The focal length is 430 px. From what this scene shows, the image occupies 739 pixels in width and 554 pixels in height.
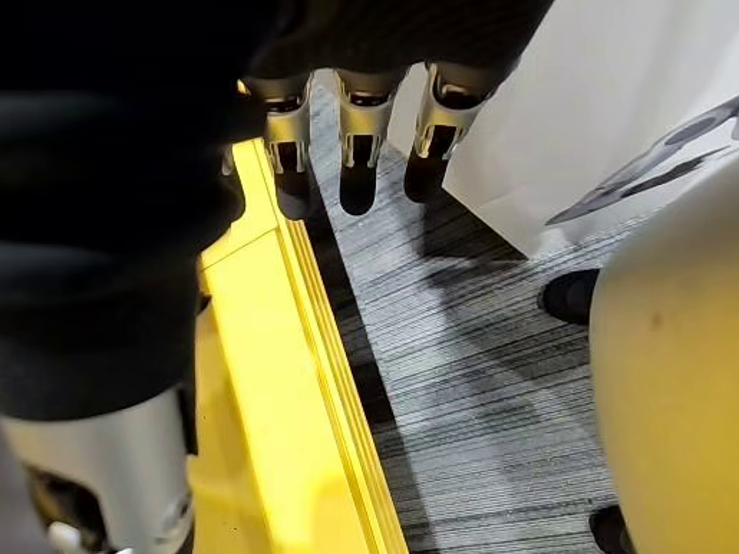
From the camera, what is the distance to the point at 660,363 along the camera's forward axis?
0.408 ft

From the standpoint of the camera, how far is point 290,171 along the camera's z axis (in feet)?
0.47

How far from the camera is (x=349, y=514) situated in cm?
46.7

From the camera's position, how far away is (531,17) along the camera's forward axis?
0.07 m

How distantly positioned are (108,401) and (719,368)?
0.424ft

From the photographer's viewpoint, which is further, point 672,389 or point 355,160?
point 355,160

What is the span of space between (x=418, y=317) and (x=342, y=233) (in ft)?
0.62

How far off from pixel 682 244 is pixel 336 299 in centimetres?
61.0

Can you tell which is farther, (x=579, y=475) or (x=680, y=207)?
(x=579, y=475)

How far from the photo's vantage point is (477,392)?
620 millimetres

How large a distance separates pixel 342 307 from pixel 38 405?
66.5 cm

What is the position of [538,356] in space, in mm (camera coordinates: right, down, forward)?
(216, 103, 584)

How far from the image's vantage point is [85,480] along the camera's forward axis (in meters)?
0.06

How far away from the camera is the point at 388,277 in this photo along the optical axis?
677 millimetres

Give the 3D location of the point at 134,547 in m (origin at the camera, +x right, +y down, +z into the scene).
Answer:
(-0.041, 0.047, 0.073)

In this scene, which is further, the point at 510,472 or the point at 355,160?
the point at 510,472

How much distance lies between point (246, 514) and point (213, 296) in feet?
0.90

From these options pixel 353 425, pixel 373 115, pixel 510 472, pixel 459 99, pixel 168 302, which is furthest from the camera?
pixel 510 472

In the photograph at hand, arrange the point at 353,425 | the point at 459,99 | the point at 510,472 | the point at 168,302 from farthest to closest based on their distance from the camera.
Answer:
1. the point at 510,472
2. the point at 353,425
3. the point at 459,99
4. the point at 168,302

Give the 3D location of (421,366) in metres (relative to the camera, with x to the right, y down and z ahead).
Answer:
(0.075, 0.134, 0.657)

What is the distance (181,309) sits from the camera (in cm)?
6.1

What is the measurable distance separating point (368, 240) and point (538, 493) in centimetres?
42.0

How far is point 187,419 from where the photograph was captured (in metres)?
0.07
